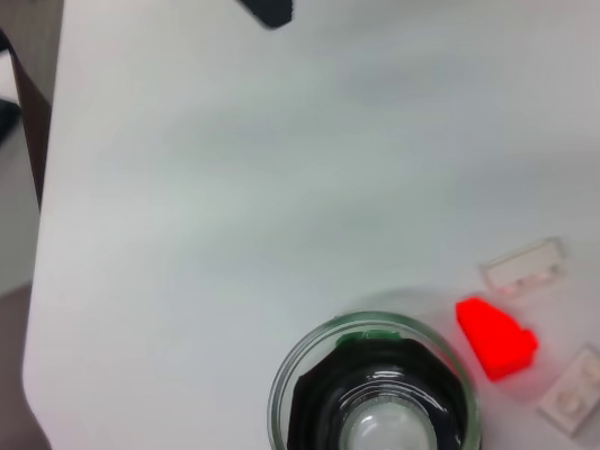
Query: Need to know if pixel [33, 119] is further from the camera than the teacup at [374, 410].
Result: yep
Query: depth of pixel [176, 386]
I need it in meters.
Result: approx. 0.324 m
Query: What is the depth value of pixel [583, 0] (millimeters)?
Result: approx. 391 mm
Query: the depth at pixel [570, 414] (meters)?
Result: approx. 0.267 m
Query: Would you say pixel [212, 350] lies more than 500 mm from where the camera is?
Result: nope
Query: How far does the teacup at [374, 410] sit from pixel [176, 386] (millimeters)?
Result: approx. 95 mm
